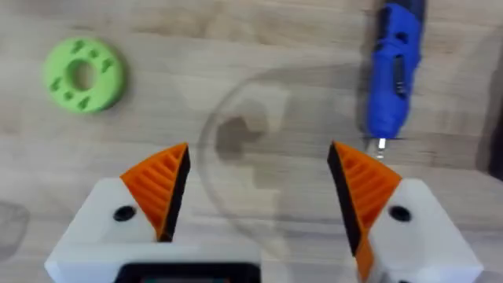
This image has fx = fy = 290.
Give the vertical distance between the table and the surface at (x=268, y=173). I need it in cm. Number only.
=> 0.0
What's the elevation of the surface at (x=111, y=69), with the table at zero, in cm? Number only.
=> 2.1
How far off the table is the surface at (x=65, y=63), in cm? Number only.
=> 2.1
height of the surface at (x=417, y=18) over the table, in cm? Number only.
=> 3.8
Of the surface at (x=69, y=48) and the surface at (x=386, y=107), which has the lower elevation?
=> surface at (x=69, y=48)
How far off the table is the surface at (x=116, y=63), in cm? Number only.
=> 1.9
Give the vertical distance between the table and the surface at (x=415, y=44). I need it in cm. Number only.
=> 3.8
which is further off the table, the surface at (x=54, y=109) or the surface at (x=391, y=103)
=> surface at (x=391, y=103)
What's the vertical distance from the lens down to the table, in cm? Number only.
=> 37.1
